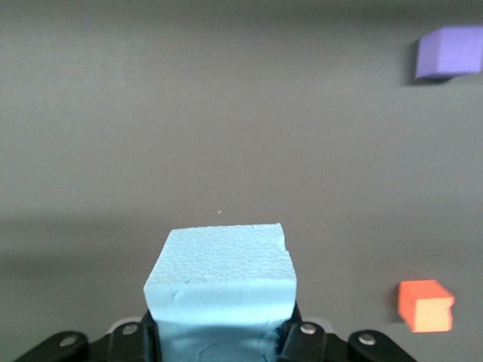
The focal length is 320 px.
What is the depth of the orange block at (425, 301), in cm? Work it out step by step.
True size ~ 8.9 cm
Edges: (425, 279), (425, 332)
Apparent size = 332 - 279 = 53 px
Depth = focal length * true size / apparent size = 320 * 8.9 / 53 = 53.7 cm
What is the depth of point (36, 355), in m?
0.101
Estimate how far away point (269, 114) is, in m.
0.530
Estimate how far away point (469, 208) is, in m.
0.556
